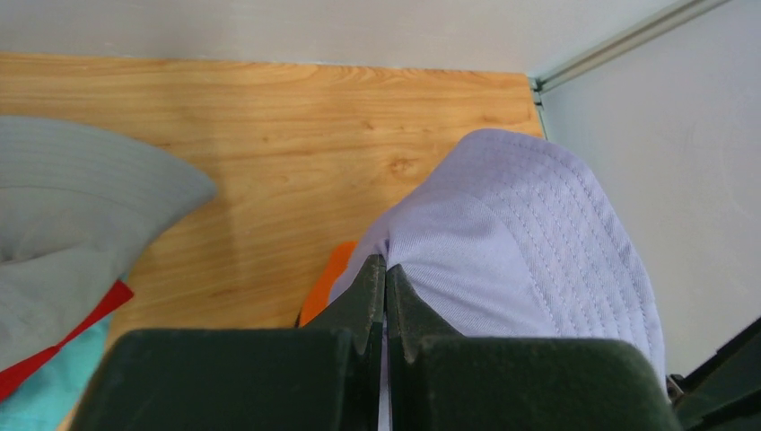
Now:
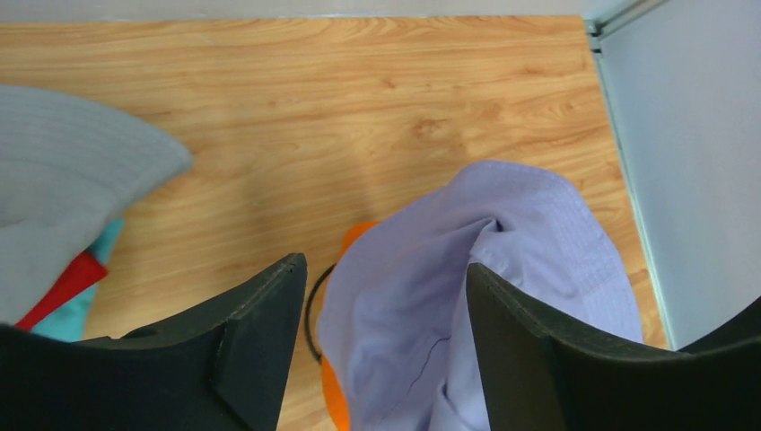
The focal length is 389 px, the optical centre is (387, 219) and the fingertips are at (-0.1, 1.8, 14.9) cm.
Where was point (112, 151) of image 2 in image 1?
[147, 181]
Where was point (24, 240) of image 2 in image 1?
[78, 263]
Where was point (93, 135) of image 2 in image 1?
[128, 165]
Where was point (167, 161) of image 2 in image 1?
[196, 190]
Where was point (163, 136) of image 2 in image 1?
[187, 166]
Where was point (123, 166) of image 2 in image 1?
[158, 194]
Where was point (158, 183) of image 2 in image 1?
[189, 210]
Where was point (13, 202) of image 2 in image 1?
[52, 229]
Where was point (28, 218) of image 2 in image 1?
[80, 243]
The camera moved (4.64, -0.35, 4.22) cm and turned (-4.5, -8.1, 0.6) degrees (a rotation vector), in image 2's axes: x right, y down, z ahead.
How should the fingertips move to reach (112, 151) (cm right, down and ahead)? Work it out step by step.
Same point in image 1: (147, 181)
Lens distortion: small
With the camera's turn undone = (147, 181) rotated by (4.5, 8.1, -0.6) degrees = (215, 156)
Shift in x = 215 - 112 = 103 px
Pixels from centre = 215 - 387 = -172 px
Depth = (focal length * move right - pixels from centre * move ahead) / shift = (389 * 4.64 - (-172) * 4.22) / 103 = (1804.96 - (-725.84)) / 103 = 2530.8 / 103 = 24.6 cm
Right of the camera ~ -17.7 cm
Down from the camera ~ -4.4 cm
From the fingertips = (right, down, depth) - fingertips = (-17.7, -4.4, 24.6) - (-0.1, 1.8, 14.9) = (-17.6, -6.2, 9.7) cm
Between the fingers? no
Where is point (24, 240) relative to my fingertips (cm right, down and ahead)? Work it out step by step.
Same point in image 1: (78, 263)
Lens distortion: small
With the camera's turn undone = (78, 263) rotated by (4.5, 8.1, -0.6) degrees = (161, 232)
Shift in x = 161 - 24 = 137 px
Pixels from centre = 161 - 387 = -226 px
Depth = (focal length * move right - pixels from centre * move ahead) / shift = (389 * 4.64 - (-226) * 4.22) / 137 = (1804.96 - (-953.72)) / 137 = 2758.68 / 137 = 20.1 cm
Right of the camera ~ -19.1 cm
Down from the camera ~ 1.1 cm
From the fingertips = (right, down, depth) - fingertips = (-19.1, 1.1, 20.1) - (-0.1, 1.8, 14.9) = (-19.0, -0.7, 5.2) cm
Between the fingers? no
